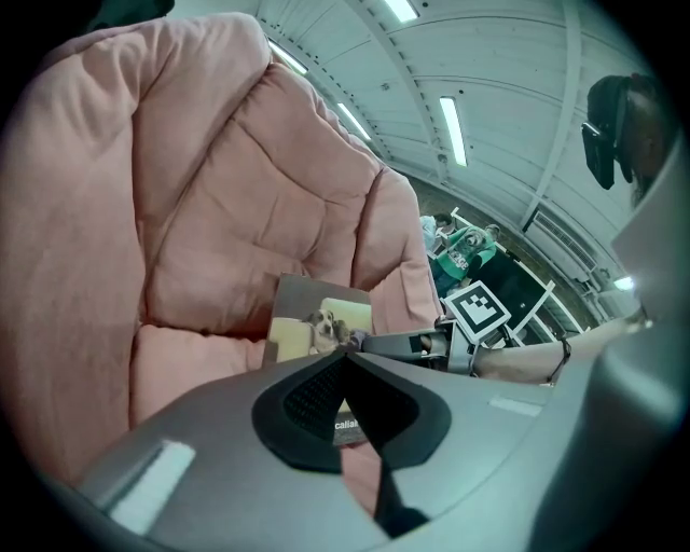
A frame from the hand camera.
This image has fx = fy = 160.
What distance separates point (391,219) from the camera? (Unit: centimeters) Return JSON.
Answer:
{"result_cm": 39}
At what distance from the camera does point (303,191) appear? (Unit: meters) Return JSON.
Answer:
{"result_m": 0.28}
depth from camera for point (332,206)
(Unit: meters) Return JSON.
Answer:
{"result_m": 0.33}
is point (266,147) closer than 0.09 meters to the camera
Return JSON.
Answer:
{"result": false}
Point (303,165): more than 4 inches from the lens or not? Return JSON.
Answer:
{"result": true}
